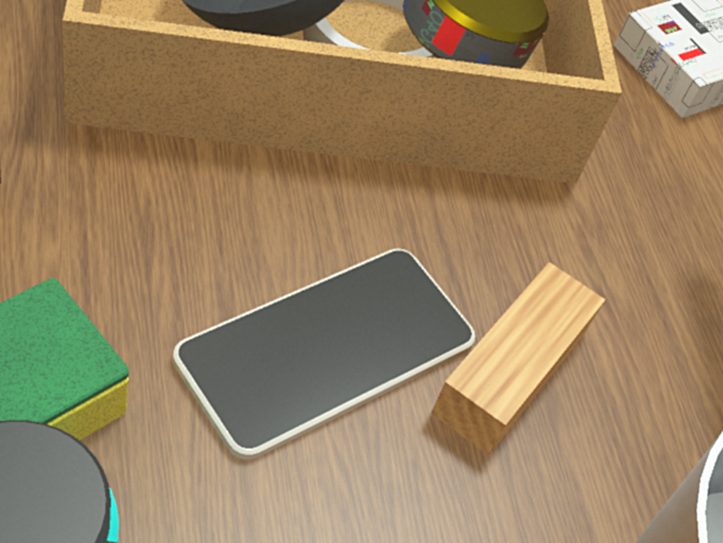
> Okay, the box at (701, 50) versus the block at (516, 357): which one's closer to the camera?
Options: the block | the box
the block
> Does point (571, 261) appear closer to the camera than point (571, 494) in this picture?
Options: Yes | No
No
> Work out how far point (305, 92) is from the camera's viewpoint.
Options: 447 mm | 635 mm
635 mm
